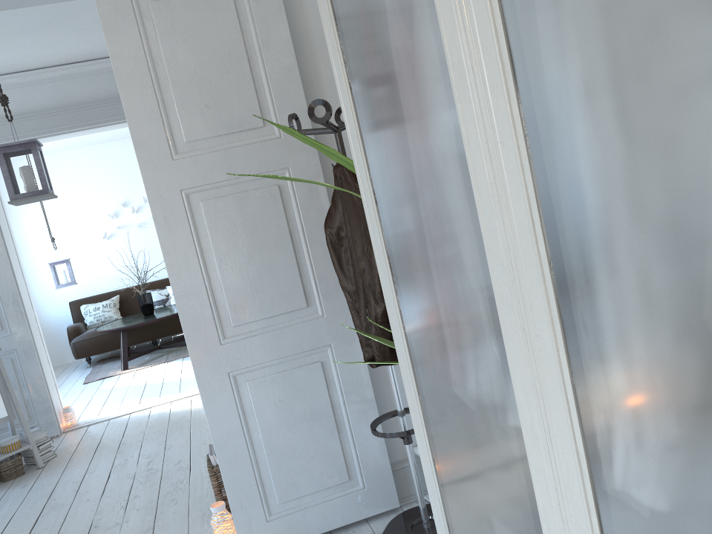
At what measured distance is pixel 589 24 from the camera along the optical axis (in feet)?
8.85

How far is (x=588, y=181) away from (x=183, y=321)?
5.73ft

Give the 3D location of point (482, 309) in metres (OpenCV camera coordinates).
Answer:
(0.60, 0.20, 3.11)

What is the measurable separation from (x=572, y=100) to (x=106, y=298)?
7532 mm

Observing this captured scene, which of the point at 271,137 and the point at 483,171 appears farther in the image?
the point at 271,137

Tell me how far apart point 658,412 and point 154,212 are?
2.04 metres

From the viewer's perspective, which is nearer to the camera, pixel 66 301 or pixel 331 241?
pixel 331 241

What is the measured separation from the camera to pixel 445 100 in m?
3.20

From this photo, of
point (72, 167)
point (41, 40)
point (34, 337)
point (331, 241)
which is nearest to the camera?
point (331, 241)

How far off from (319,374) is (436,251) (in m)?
1.01

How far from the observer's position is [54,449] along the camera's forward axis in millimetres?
4908

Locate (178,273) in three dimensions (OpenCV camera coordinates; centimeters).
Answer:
(-67, 3, 248)

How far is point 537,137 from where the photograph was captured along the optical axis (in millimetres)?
3144

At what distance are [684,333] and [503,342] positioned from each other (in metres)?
0.94

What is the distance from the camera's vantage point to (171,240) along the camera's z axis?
2469mm

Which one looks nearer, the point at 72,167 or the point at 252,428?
the point at 252,428

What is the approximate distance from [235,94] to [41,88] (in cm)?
343

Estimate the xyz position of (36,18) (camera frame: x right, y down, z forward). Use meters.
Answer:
(-1.95, -1.52, 4.08)

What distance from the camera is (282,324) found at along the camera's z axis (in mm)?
2587

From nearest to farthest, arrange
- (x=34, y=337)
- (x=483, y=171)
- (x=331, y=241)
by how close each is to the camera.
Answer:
(x=483, y=171) < (x=331, y=241) < (x=34, y=337)

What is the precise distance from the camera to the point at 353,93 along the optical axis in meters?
3.85

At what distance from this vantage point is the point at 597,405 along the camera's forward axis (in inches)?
105

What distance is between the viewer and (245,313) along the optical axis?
255cm
